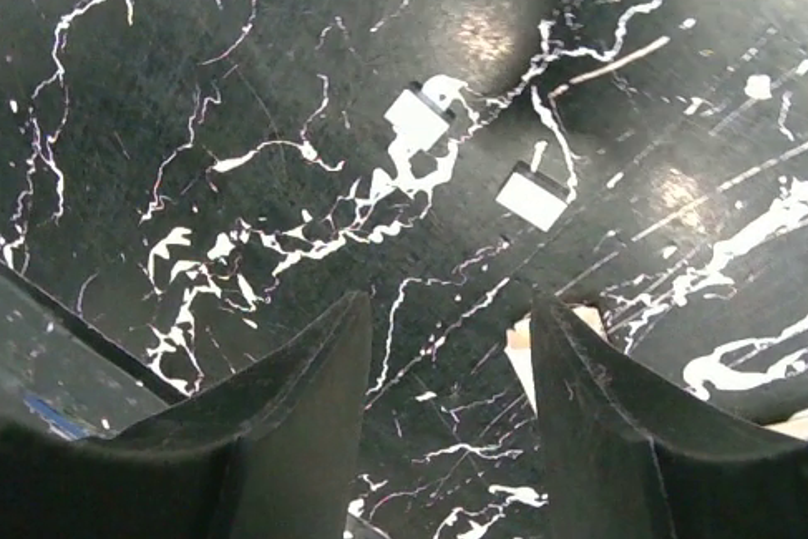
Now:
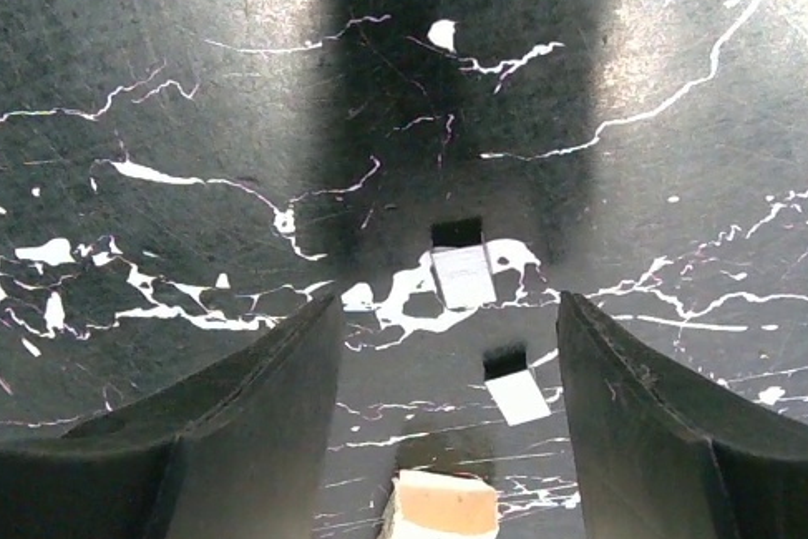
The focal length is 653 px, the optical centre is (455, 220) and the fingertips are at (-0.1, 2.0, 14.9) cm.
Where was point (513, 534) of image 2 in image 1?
[659, 357]
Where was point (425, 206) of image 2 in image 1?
[369, 87]
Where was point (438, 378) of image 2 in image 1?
[478, 221]
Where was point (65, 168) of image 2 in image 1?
[197, 184]
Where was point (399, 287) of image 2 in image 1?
[398, 159]
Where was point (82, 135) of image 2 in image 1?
[192, 159]
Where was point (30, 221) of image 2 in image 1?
[203, 230]
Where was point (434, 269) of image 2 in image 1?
[405, 131]
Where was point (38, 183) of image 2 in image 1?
[193, 202]
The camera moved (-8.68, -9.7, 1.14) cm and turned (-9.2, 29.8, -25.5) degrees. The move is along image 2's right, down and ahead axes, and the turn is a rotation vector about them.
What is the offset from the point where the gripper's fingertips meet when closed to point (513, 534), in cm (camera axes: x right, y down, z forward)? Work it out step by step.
Match in image 1: (659, 357)
Lens distortion: small
Without the rotation = (659, 357) rotated by (9.2, -29.8, 25.5) degrees = (266, 248)
Shift in y = 248 - 534 = -286 px
Pixels from centre = 248 - 220 = 28 px
Depth = (focal length * move down - pixels from centre * move ahead) / shift = (653 * (-9.7) - 28 * 1.14) / (-286) = (-6334.1 - 31.92) / (-286) = -6366.02 / (-286) = 22.3 cm
Right of the camera = (x - centre x) * depth / focal length = (513 - 455) * 22.3 / 653 = 2.0 cm
Down from the camera = (y - centre y) * depth / focal length = (534 - 220) * 22.3 / 653 = 10.7 cm
From the fingertips = (right, down, depth) - fingertips = (2.0, 10.7, 22.3) - (-0.1, 2.0, 14.9) = (2.1, 8.7, 7.4) cm
Between the fingers? no
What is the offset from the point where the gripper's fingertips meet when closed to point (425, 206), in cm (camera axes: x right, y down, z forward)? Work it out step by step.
Match in image 1: (369, 87)
Lens distortion: small
Without the rotation = (369, 87) rotated by (9.2, -29.8, 25.5) degrees = (76, -188)
Shift in y = -188 - 206 = -394 px
Pixels from centre = -188 - 220 = -408 px
Depth = (focal length * move down - pixels from centre * move ahead) / shift = (653 * (-9.7) - (-408) * 1.14) / (-394) = (-6334.1 - (-465.12)) / (-394) = -5868.98 / (-394) = 14.9 cm
Right of the camera = (x - centre x) * depth / focal length = (425 - 455) * 14.9 / 653 = -0.7 cm
Down from the camera = (y - centre y) * depth / focal length = (206 - 220) * 14.9 / 653 = -0.3 cm
From the fingertips = (right, down, depth) - fingertips = (-0.7, -0.3, 14.9) - (-0.1, 2.0, 14.9) = (-0.6, -2.3, 0.0) cm
Between the fingers? no
